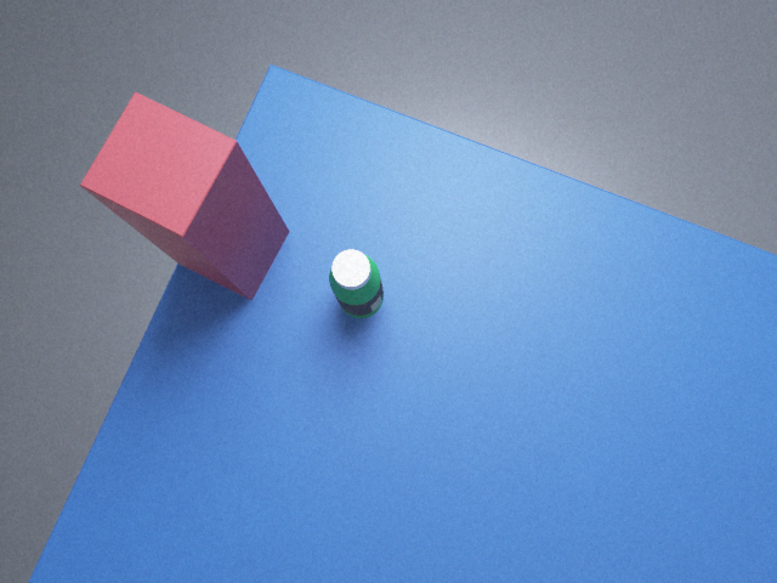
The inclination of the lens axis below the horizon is 79°.
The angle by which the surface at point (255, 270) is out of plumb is 0°.
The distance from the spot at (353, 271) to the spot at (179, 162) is 17 cm.
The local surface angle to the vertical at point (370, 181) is 90°.
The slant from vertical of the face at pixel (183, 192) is 90°.
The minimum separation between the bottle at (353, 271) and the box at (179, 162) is 7 cm.
